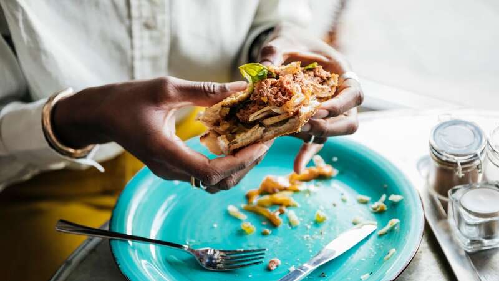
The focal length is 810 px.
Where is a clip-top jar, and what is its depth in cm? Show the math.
Position in the image: (455, 156)
Endpoints: (443, 206), (465, 120)
Apparent size = √((465 - 443)² + (206 - 120)²) = 89 px
Real size ≈ 7.9 cm
Distance = focal length × real size / apparent size = 810 × 7.9 / 89 = 71.9 cm
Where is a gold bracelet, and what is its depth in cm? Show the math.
Position in the image: (50, 132)
Endpoints: (48, 97), (71, 157)
Apparent size = √((71 - 48)² + (157 - 97)²) = 64 px
Real size ≈ 5.9 cm
Distance = focal length × real size / apparent size = 810 × 5.9 / 64 = 74.7 cm
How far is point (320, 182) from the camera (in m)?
0.77
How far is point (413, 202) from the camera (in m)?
0.70
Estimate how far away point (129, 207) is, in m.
0.72
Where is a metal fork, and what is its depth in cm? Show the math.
Position in the image: (199, 253)
Endpoints: (55, 225), (261, 263)
Apparent size = √((261 - 55)² + (263 - 225)²) = 209 px
Real size ≈ 17.6 cm
Distance = focal length × real size / apparent size = 810 × 17.6 / 209 = 68.2 cm
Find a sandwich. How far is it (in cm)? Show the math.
Position in the image: (267, 105)
Endpoints: (201, 138), (334, 73)
Apparent size = √((334 - 201)² + (138 - 73)²) = 148 px
Real size ≈ 12.1 cm
Distance = focal length × real size / apparent size = 810 × 12.1 / 148 = 66.2 cm
